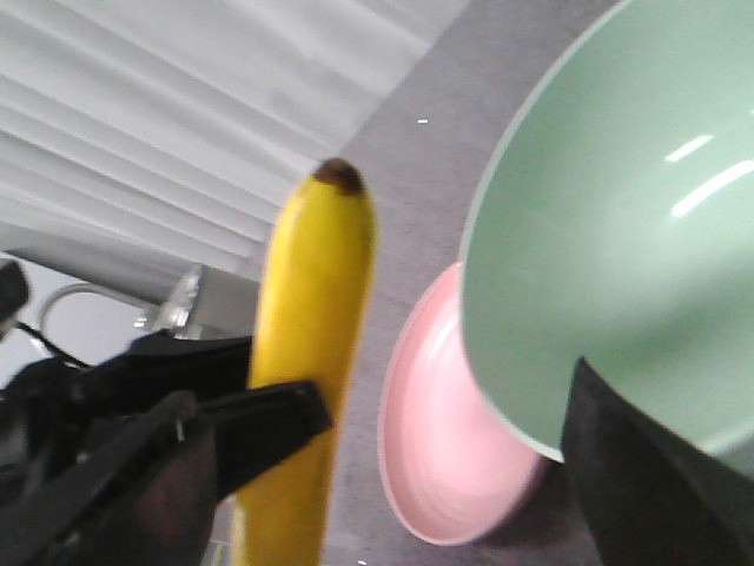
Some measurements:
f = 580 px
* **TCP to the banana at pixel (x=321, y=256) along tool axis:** 0.093 m
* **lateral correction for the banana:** 0.022 m left
